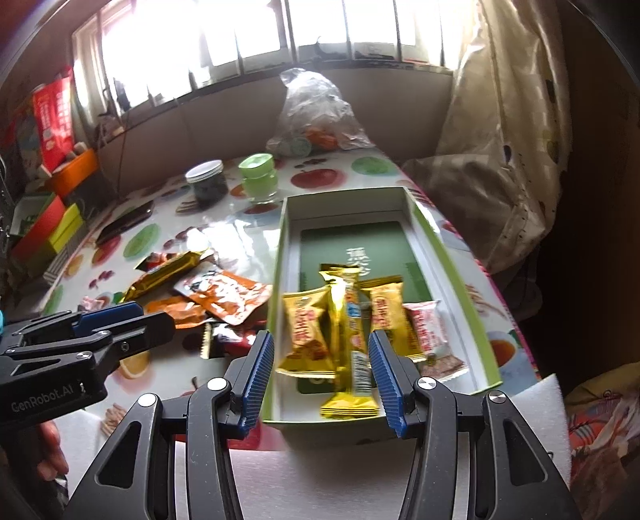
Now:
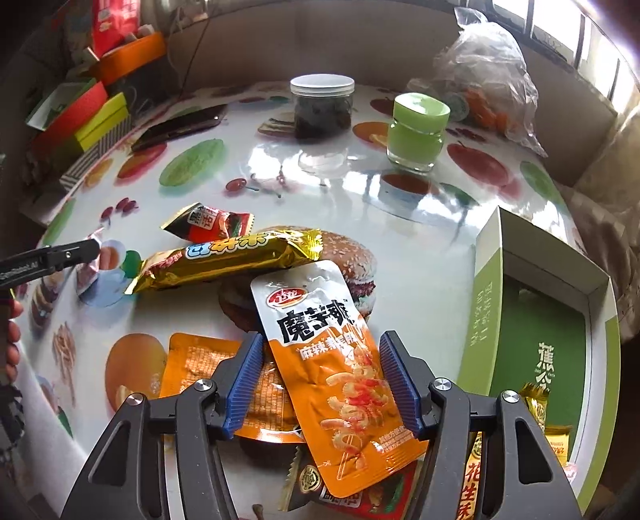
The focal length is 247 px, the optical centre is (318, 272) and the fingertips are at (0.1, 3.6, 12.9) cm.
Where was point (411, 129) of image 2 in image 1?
[252, 178]
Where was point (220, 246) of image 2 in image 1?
[163, 264]
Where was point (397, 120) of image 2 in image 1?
[246, 177]
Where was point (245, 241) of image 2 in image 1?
[174, 258]
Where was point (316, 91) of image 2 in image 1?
[200, 176]
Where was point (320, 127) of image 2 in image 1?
[210, 198]
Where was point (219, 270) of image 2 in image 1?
[165, 276]
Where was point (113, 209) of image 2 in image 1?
[96, 280]
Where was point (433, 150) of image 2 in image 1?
[269, 184]
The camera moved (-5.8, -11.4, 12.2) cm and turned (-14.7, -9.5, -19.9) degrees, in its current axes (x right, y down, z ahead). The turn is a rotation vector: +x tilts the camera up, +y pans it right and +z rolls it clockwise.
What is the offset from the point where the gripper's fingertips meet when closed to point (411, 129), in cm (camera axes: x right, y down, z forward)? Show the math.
Same point in image 1: (252, 178)
Lens distortion: too large to triangulate
Depth ≈ 17.4 cm
Right of the camera ≈ 7.9 cm
Down from the camera ≈ -12.2 cm
From the fingertips = (right, down, depth) - fingertips = (7.9, -12.2, 17.4) - (0.1, 3.6, 12.9) = (7.8, -15.8, 4.5) cm
Between the fingers? no
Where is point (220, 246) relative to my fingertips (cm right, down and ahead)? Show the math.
Same point in image 1: (163, 264)
Lens distortion: too large to triangulate
Depth ≈ 13.4 cm
Right of the camera ≈ -5.7 cm
Down from the camera ≈ -1.5 cm
From the fingertips = (right, down, depth) - fingertips = (-5.7, -1.5, 13.4) - (0.1, 3.6, 12.9) = (-5.8, -5.1, 0.5) cm
Between the fingers? no
